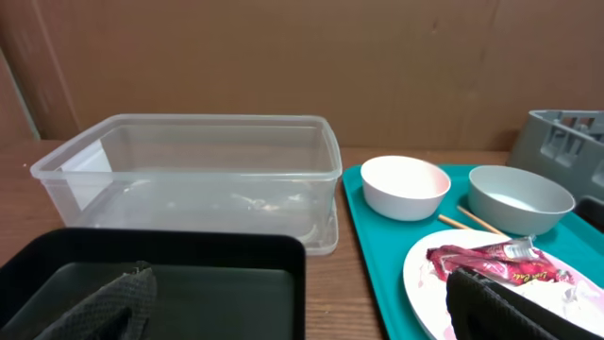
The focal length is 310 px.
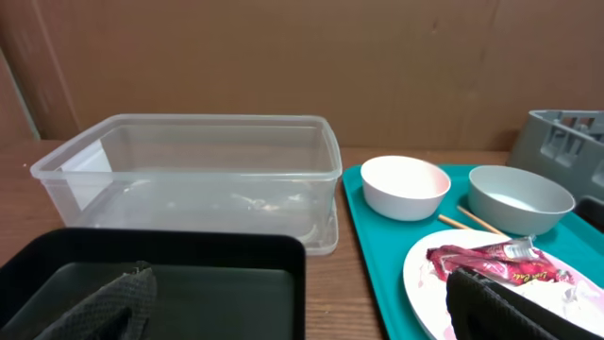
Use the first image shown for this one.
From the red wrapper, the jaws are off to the left as seen in the photo.
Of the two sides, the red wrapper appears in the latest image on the right.
